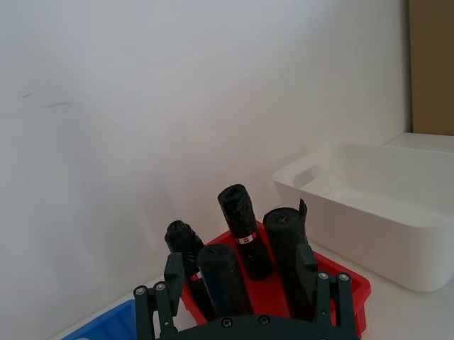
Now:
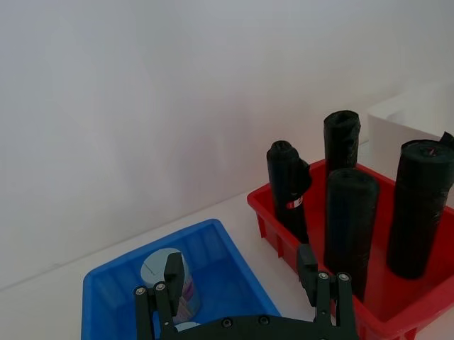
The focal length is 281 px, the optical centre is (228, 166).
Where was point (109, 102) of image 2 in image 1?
[28, 204]
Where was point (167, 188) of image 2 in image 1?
[95, 274]
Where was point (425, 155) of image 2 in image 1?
[278, 222]
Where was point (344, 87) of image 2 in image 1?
[254, 157]
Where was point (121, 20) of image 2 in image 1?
[34, 135]
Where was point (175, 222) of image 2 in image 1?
[109, 306]
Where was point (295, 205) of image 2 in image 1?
[198, 276]
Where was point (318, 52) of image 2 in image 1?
[222, 132]
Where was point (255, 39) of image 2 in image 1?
[161, 132]
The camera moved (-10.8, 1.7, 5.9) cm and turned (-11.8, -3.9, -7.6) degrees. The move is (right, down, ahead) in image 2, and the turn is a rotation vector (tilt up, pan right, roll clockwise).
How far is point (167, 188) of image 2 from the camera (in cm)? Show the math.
In image 1: (95, 274)
Lens distortion: small
With the camera's turn undone = (95, 274) rotated by (11.8, 3.9, 7.6) degrees = (115, 194)
Disparity in x = 115 - 167 = -52 px
Pixels from centre = 115 - 228 = -113 px
Depth = (focal length · move right - pixels from centre · move ahead) / disparity = (281 · (-10.8) - (-113) · 5.9) / (-52) = (-3034.8 - (-666.7)) / (-52) = -2368.1 / (-52) = 45.5 cm
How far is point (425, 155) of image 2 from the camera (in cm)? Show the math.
In image 1: (278, 222)
Lens distortion: small
With the camera's turn undone = (278, 222) rotated by (11.8, 3.9, 7.6) degrees = (293, 171)
Disparity in x = 293 - 425 = -132 px
Pixels from centre = 293 - 228 = 65 px
Depth = (focal length · move right - pixels from centre · move ahead) / disparity = (281 · (-10.8) - 65 · 5.9) / (-132) = (-3034.8 - 383.5) / (-132) = -3418.3 / (-132) = 25.9 cm
